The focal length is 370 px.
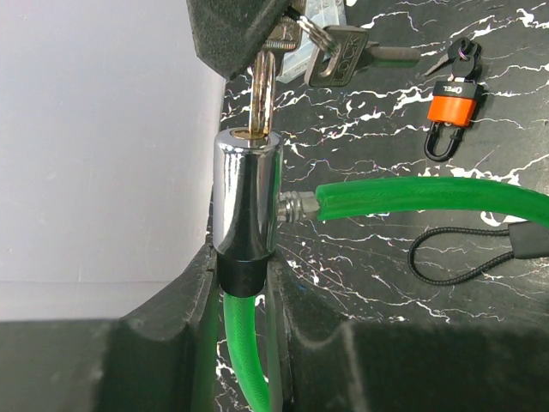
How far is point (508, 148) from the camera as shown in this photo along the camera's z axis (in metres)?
0.381

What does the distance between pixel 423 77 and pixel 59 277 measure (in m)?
0.606

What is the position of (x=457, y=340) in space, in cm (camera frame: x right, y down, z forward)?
(1.6, 1.2, 3.3)

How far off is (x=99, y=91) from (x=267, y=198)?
0.595m

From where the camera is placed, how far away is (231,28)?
9.0 centimetres

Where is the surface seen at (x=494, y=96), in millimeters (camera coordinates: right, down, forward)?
(225, -112, 394)

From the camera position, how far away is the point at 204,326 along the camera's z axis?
0.072m

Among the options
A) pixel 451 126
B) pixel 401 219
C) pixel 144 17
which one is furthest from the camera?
pixel 144 17

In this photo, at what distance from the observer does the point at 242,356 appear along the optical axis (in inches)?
5.98

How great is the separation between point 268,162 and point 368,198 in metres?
0.040

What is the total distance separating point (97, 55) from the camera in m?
0.590

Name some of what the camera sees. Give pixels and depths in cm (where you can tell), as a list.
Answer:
- small orange padlock (453, 107): 40.2 cm
- brass key (262, 86): 10.1 cm
- green cable lock (457, 196)

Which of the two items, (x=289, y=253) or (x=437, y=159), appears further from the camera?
(x=289, y=253)

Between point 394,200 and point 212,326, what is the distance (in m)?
0.077

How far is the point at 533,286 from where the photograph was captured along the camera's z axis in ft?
1.168

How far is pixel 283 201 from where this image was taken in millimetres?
123

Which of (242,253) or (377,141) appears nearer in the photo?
(242,253)

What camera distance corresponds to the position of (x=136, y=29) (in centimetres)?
63.2
